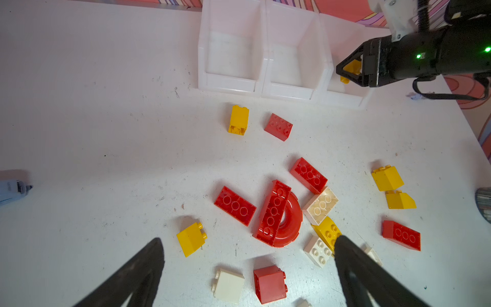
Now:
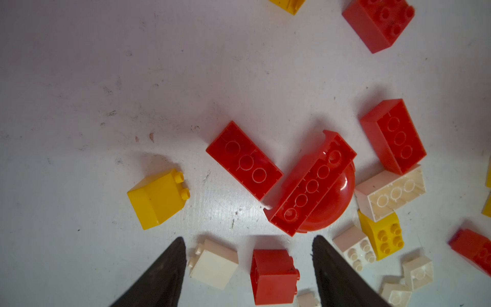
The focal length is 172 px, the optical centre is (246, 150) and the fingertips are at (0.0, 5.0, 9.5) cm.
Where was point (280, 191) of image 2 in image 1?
[258, 219]
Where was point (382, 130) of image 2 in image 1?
[299, 173]
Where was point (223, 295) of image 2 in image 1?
out of view
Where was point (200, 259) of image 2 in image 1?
[218, 281]
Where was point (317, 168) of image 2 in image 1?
[273, 200]
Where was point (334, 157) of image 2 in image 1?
[280, 192]
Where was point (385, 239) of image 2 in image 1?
[330, 236]
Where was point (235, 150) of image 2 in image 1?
[228, 200]
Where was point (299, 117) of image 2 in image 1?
[258, 177]
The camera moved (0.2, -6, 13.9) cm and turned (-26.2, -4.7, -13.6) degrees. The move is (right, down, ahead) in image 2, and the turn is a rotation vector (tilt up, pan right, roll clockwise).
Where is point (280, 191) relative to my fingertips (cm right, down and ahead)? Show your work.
Same point in image 1: (258, 219)
Lens distortion: small, but non-square pixels can throw off triangulation
Depth by eye ~ 16.6 cm
Right of the camera ~ 3.3 cm
Down from the camera ~ 3.6 cm
From the fingertips = (right, down, depth) - fingertips = (3.3, 3.6, 16.6) - (0.0, 5.0, 9.5) = (3.3, -1.4, 7.1) cm
Would the fingertips close on that exact spot? no
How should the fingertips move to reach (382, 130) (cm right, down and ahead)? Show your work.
Same point in image 1: (299, 173)
Lens distortion: small
Corrected for the turn = (299, 173) rotated by (26.2, 4.7, 13.6) degrees = (319, 107)
Disparity in x = 319 - 382 = -63 px
Pixels from centre = 319 - 246 = 73 px
Depth = (focal length * move right - pixels from centre * move ahead) / disparity = (172 * 0.2 - 73 * 13.9) / (-63) = (34.4 - 1014.7) / (-63) = -980.3 / (-63) = 15.6 cm
Right of the camera = (x - centre x) * depth / focal length = (382 - 246) * 15.6 / 172 = 12.3 cm
Down from the camera = (y - centre y) * depth / focal length = (130 - 150) * 15.6 / 172 = -1.8 cm
From the fingertips = (right, down, depth) - fingertips = (12.3, -1.8, 15.6) - (0.0, 5.0, 9.5) = (12.3, -6.8, 6.1) cm
Would the fingertips close on that exact spot? no
